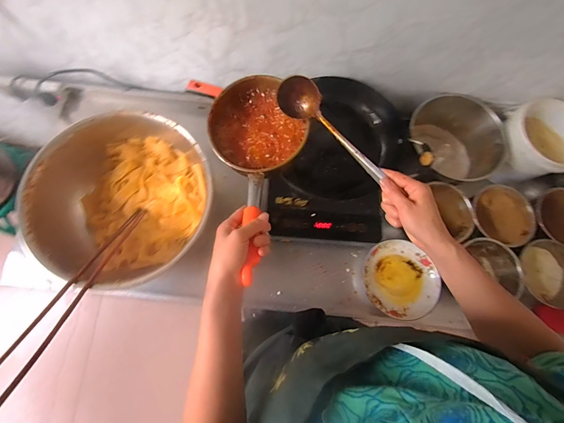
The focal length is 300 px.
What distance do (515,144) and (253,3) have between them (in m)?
0.70

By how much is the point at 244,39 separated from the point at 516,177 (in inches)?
30.41

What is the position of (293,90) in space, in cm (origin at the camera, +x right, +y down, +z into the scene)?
(1.6, -19.5, 47.7)

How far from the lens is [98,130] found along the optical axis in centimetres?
64.4

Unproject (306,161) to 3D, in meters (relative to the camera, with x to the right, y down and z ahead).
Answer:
(0.057, -0.123, 0.735)

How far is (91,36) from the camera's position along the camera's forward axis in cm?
66.6

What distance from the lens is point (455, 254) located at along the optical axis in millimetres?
415

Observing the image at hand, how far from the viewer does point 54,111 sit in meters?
0.82

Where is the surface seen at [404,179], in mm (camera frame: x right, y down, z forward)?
(176, -46, 447)

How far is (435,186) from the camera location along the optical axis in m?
0.77

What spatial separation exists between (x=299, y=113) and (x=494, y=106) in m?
0.60

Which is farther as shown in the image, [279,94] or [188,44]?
[188,44]

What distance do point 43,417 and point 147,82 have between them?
1.38m

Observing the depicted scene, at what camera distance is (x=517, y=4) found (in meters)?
0.58

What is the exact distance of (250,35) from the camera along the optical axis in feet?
2.15

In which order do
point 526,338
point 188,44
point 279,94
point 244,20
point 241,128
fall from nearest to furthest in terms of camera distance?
point 526,338
point 279,94
point 241,128
point 244,20
point 188,44

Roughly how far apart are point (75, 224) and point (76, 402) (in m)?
1.06

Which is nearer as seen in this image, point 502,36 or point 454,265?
point 454,265

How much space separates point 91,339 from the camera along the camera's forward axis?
1.32m

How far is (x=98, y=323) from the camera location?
4.386 feet

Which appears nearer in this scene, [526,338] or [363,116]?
[526,338]

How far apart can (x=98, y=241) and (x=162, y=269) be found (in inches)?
10.42

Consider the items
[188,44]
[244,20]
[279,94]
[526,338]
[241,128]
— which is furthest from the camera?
[188,44]
